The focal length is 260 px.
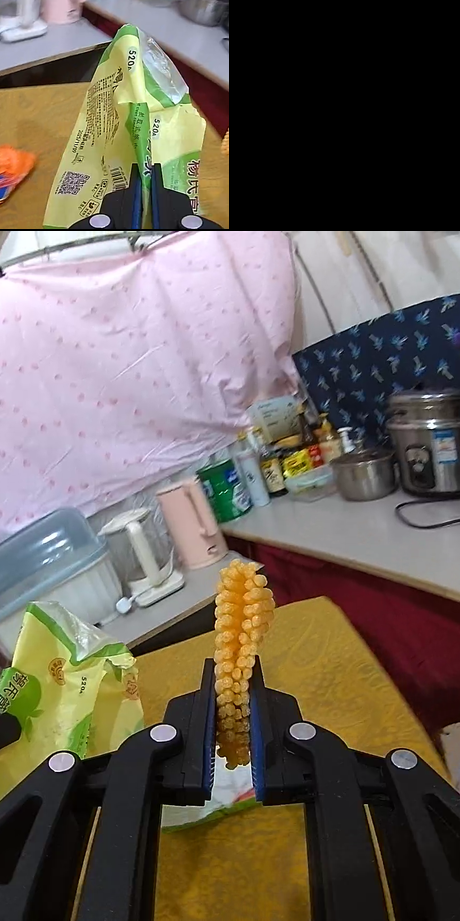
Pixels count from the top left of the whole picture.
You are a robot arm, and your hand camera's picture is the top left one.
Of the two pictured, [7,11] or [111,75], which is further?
[7,11]

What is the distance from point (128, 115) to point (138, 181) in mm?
33

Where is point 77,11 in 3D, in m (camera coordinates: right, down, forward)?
(-0.131, -0.347, 0.832)

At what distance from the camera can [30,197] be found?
12.86 inches

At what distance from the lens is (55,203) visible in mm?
139

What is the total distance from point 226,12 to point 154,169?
0.921m

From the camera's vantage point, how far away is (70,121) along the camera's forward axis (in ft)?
1.463

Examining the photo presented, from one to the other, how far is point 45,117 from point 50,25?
1.503 ft

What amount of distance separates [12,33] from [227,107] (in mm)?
652

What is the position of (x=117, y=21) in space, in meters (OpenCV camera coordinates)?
(0.004, -0.293, 0.783)

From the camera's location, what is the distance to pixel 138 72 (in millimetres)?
126

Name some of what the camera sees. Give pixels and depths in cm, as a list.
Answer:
- yellow-green plastic bag (112, 133): 12.7 cm

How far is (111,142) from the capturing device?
12.6 centimetres

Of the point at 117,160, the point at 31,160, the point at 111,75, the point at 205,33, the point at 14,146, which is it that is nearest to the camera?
the point at 117,160

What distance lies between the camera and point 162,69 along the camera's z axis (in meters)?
0.147

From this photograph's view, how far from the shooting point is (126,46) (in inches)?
5.41

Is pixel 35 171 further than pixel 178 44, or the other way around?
pixel 178 44

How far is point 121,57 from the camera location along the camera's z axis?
13.7cm
